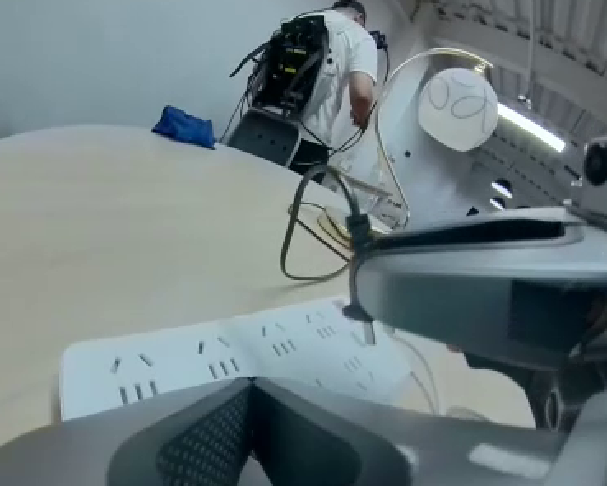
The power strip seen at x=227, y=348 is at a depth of 11.1 cm.
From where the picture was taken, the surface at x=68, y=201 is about 17.3 cm away.
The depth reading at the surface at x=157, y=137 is 48.2 cm.
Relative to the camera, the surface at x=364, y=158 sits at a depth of 295.8 cm.
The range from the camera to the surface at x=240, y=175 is 49.8 cm.
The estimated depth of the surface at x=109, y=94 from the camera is 107.4 cm.
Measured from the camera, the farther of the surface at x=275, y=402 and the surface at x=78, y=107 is the surface at x=78, y=107.
